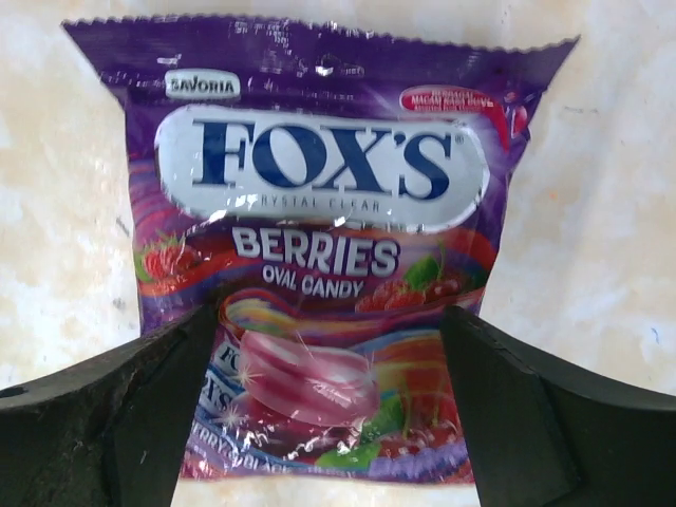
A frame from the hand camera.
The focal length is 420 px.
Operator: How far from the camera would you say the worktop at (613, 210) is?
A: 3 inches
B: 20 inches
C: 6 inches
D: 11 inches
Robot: C
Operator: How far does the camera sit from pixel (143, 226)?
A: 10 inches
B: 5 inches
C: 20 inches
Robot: B
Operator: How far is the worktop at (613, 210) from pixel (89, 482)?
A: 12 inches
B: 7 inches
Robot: B
